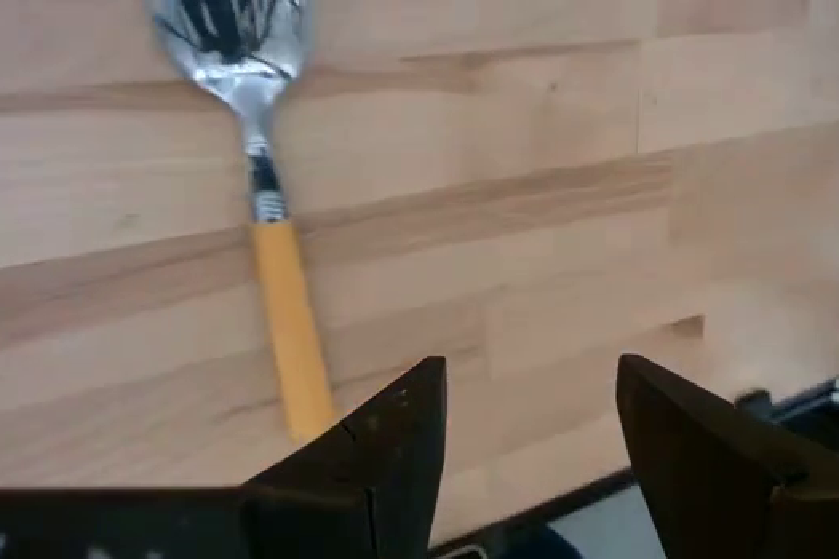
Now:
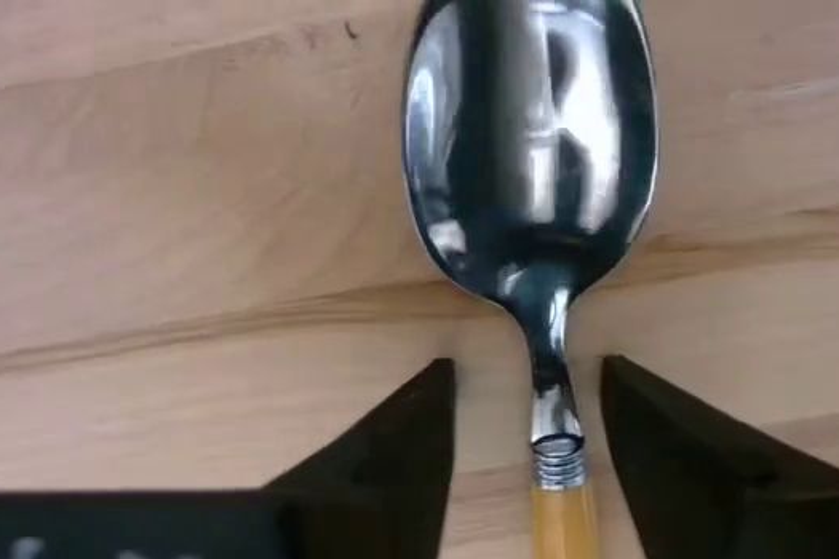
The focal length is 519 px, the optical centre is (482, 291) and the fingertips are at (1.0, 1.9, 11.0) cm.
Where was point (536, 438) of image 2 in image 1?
[252, 191]
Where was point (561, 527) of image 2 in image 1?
[273, 254]
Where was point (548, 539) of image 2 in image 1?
[264, 264]
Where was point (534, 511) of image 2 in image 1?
[252, 245]
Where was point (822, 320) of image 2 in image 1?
[421, 126]
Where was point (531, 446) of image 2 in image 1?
[248, 192]
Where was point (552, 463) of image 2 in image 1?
[265, 204]
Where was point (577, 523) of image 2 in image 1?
[284, 250]
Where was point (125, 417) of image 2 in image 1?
out of view
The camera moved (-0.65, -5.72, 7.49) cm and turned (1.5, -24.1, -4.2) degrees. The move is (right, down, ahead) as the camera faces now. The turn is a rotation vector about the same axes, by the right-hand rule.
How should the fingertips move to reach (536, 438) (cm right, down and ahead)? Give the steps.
Match in image 1: (252, 191)
Lens distortion: small
With the camera's turn undone = (252, 191) rotated by (-1.5, 24.1, 4.2) degrees = (491, 205)
Parallax in y = 205 - 438 = -233 px
Pixels from centre = 205 - 291 = -86 px
Depth = (focal length * move down - pixels from centre * move ahead) / parallax = (519 * (-5.72) - (-86) * 7.49) / (-233) = (-2968.68 - (-644.14)) / (-233) = -2324.54 / (-233) = 10.0 cm
Right of the camera = (x - centre x) * depth / focal length = (536 - 482) * 10.0 / 519 = 1.0 cm
Down from the camera = (y - centre y) * depth / focal length = (438 - 291) * 10.0 / 519 = 2.8 cm
From the fingertips = (right, down, depth) - fingertips = (1.0, 2.8, 10.0) - (1.0, 1.9, 11.0) = (0.0, 0.9, -1.0) cm
Between the fingers? yes
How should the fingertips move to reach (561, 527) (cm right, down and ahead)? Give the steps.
Match in image 1: (273, 254)
Lens distortion: small
With the camera's turn undone = (273, 254) rotated by (-1.5, 24.1, 4.2) degrees = (504, 264)
Parallax in y = 264 - 527 = -263 px
Pixels from centre = 264 - 291 = -27 px
Depth = (focal length * move down - pixels from centre * move ahead) / parallax = (519 * (-5.72) - (-27) * 7.49) / (-263) = (-2968.68 - (-202.23)) / (-263) = -2766.45 / (-263) = 10.5 cm
Right of the camera = (x - centre x) * depth / focal length = (561 - 482) * 10.5 / 519 = 1.6 cm
Down from the camera = (y - centre y) * depth / focal length = (527 - 291) * 10.5 / 519 = 4.8 cm
From the fingertips = (right, down, depth) - fingertips = (1.6, 4.8, 10.5) - (1.0, 1.9, 11.0) = (0.6, 2.9, -0.5) cm
Between the fingers? no
